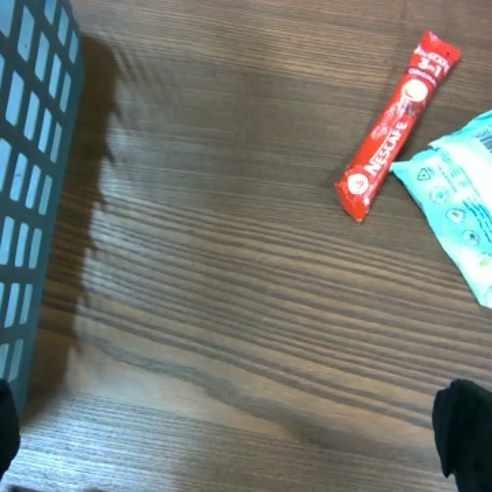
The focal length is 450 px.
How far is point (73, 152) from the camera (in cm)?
35.1
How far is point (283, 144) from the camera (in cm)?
34.4
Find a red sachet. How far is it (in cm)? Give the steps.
Location: (436, 56)
Edge pixels: (344, 209), (443, 43)
Size in the image = sqrt((443 - 344)^2 + (209 - 43)^2) = 193 px
Real size ≈ 14.9 cm
Depth = focal length * real size / size in the image = 450 * 14.9 / 193 = 34.7 cm
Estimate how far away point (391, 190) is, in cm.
33.5
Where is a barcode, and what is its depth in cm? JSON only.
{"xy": [487, 137], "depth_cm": 30.1}
